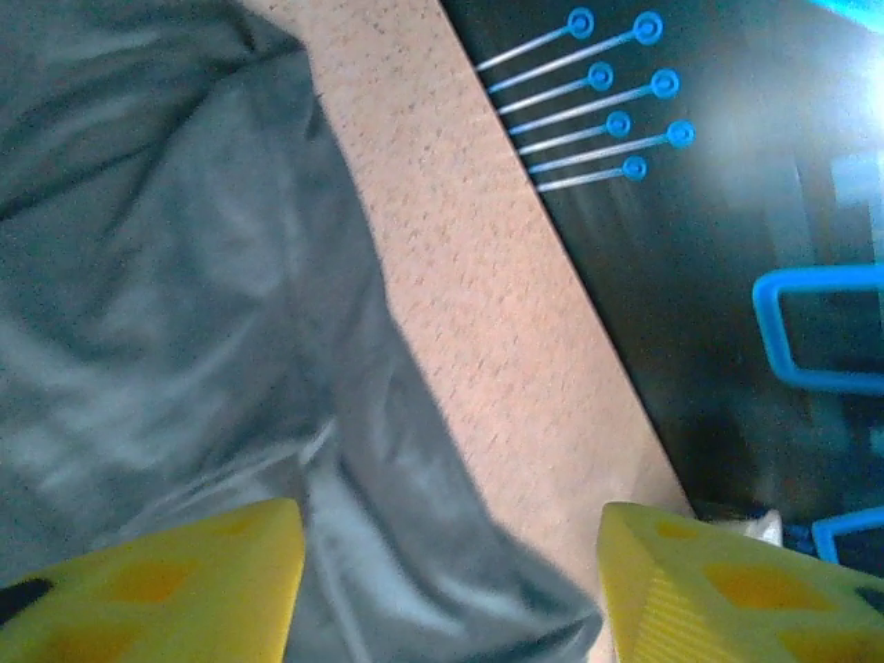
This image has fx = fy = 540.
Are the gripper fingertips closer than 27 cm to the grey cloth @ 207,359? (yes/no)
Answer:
yes
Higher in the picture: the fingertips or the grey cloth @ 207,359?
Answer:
the grey cloth @ 207,359
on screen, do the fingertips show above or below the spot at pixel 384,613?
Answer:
above
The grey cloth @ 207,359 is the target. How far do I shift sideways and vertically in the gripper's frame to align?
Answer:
left by 12.2 cm, then down by 6.3 cm
